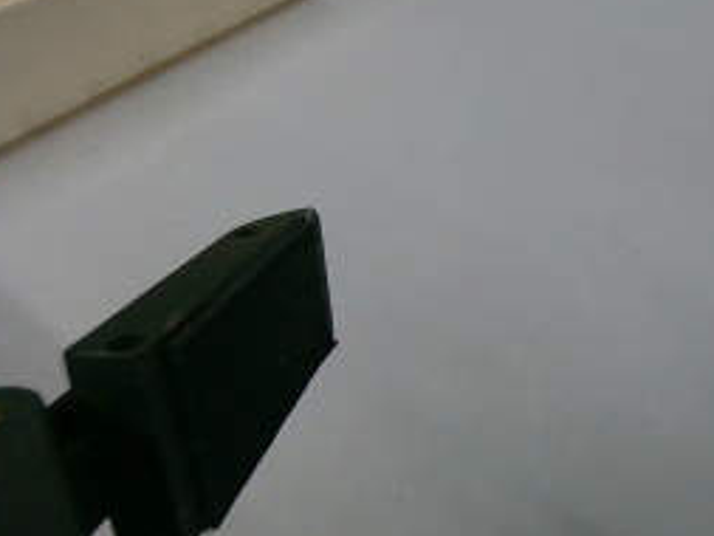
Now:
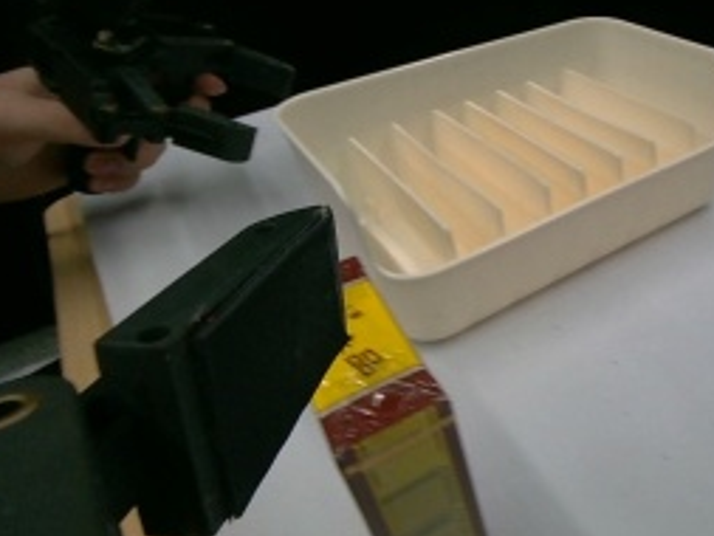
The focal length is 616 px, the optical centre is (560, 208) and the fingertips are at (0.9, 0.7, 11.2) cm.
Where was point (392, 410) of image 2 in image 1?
out of view
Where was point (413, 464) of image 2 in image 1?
out of view
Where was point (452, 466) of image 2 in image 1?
out of view
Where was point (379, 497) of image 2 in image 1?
out of view
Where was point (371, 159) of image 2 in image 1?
out of view
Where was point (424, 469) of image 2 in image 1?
out of view
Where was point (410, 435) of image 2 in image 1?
out of view
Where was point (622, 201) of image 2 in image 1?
out of view
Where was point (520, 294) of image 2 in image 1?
[36, 119]
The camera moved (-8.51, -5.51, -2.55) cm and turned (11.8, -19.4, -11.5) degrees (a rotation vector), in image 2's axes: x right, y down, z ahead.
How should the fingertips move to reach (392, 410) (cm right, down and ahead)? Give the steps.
In image 1: out of view, so can't triangulate
Depth by eye ≈ 11.9 cm
Right of the camera = (x - centre x) × depth / focal length = (392 - 560) × 11.9 / 616 = -3.2 cm
Down from the camera = (y - centre y) × depth / focal length = (410 - 208) × 11.9 / 616 = 3.9 cm
From the fingertips = (right, down, depth) - fingertips = (-3.2, 3.9, 11.9) - (0.9, 0.7, 11.2) = (-4.1, 3.2, 0.7) cm
Between the fingers? no
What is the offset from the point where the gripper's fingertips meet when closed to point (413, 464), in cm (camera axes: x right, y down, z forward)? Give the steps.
In image 1: out of view, so can't triangulate
Depth by eye ≈ 12.3 cm
Right of the camera = (x - centre x) × depth / focal length = (413 - 560) × 12.3 / 616 = -2.9 cm
Down from the camera = (y - centre y) × depth / focal length = (464 - 208) × 12.3 / 616 = 5.1 cm
From the fingertips = (right, down, depth) - fingertips = (-2.9, 5.1, 12.3) - (0.9, 0.7, 11.2) = (-3.8, 4.4, 1.1) cm
Between the fingers? no
